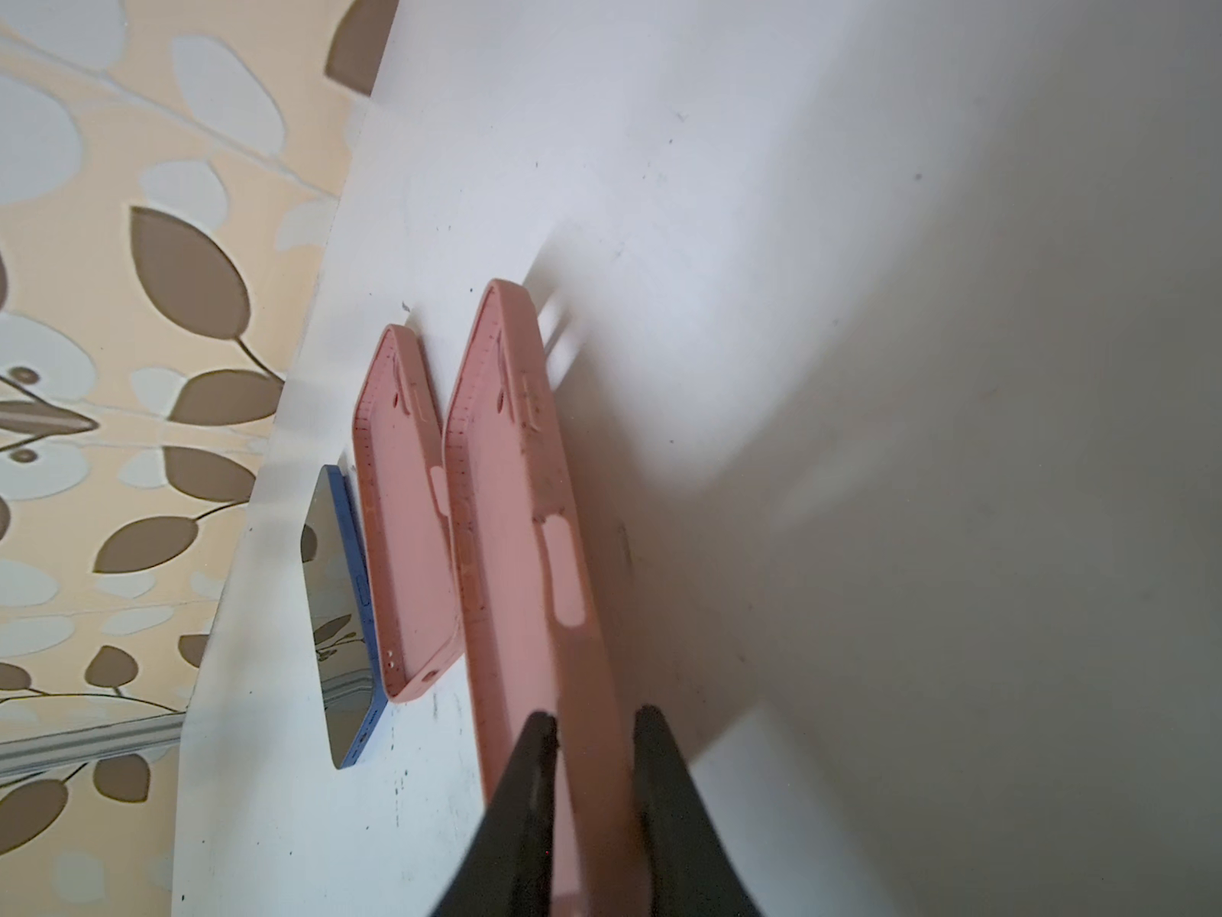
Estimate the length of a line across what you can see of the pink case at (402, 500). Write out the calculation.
Actual span ≈ 15.6 cm
Opposite edges: (384, 332), (424, 691)
Span in pixels = √((424 - 384)² + (691 - 332)²) = 361 px
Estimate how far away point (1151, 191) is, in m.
0.067
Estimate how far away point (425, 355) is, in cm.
24.1
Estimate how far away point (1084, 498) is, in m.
0.069
